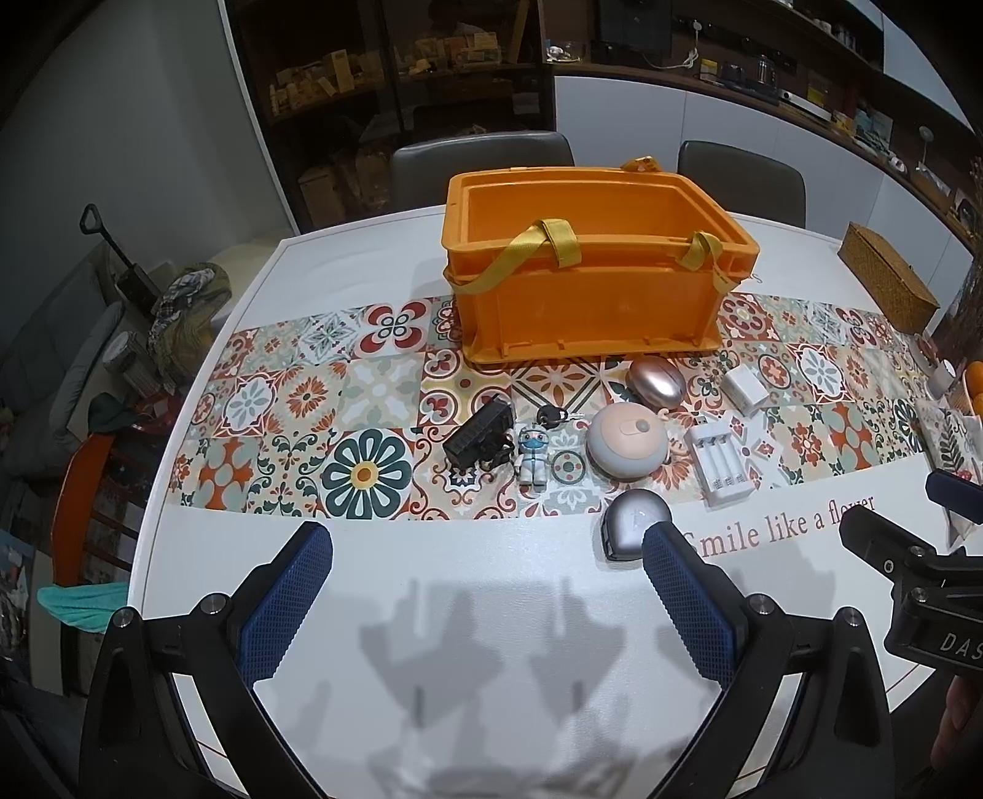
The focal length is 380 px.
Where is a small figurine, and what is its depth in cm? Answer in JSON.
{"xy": [530, 439], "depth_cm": 31.1}
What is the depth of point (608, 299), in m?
0.32
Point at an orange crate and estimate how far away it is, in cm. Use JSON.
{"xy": [630, 298], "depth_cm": 32.1}
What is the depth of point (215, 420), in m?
0.40
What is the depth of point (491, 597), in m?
0.27
